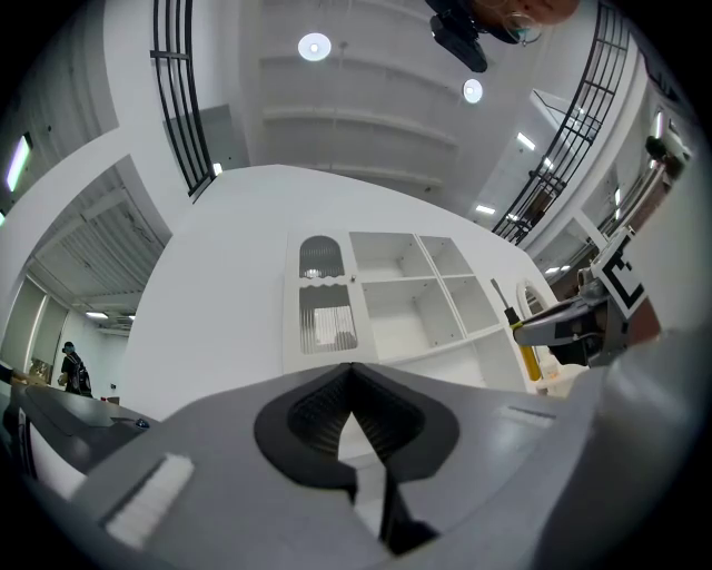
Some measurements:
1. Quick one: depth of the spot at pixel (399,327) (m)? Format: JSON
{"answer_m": 0.86}
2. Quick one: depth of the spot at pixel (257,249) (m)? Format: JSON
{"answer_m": 1.00}
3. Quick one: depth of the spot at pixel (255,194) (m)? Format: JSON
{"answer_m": 1.39}
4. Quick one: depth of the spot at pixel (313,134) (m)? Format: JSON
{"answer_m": 3.37}
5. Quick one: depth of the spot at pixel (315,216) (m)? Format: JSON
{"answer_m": 1.28}
